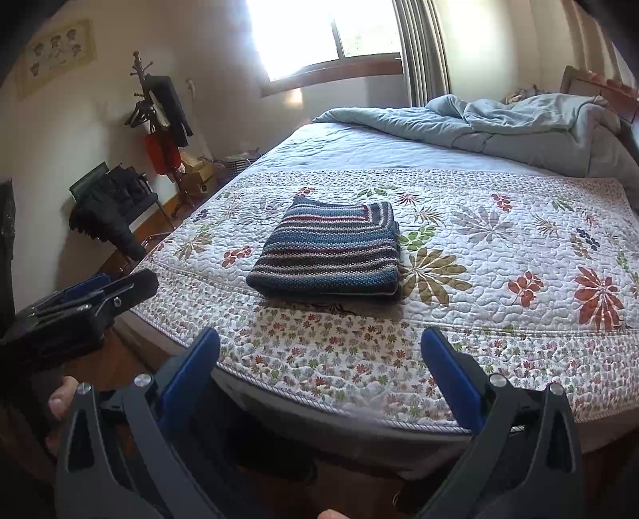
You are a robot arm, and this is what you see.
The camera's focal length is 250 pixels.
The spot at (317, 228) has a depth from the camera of forty-six centimetres.
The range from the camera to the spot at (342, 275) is thirty-seven centimetres.
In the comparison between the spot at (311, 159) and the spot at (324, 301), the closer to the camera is the spot at (324, 301).
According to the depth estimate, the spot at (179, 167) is two hundred thirteen centimetres from the camera.
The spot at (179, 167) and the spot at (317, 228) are two hundred forty-one centimetres apart.
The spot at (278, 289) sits thirty-nine centimetres from the camera.
